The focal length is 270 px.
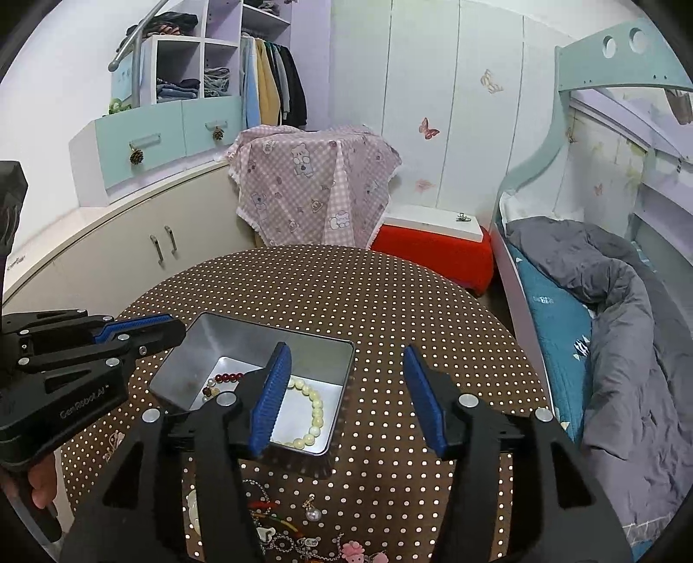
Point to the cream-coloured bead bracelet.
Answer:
(314,412)

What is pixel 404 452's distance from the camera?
18.4 centimetres

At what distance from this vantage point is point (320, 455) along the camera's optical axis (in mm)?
126

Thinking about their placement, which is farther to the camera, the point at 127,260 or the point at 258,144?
the point at 258,144

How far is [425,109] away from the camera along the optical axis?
125.2 centimetres

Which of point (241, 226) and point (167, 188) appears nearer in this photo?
point (167, 188)

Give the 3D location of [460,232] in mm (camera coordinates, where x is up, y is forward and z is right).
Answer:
(263, 1302, 604)

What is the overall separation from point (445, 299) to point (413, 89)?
1430mm

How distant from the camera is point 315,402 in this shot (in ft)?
0.706

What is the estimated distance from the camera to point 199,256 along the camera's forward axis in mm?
914

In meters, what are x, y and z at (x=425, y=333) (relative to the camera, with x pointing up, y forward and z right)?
(-0.059, 0.297, 0.092)

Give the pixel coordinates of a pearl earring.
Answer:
[312, 513]

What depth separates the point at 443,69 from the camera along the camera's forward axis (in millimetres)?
1072

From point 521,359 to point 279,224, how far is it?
1.025 meters

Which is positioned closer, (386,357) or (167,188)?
(386,357)

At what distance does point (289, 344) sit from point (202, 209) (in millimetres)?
883

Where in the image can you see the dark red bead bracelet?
(228,378)

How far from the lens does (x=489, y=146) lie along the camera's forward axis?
124.6 centimetres

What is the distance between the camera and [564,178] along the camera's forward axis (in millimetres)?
1140

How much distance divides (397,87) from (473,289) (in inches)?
49.17
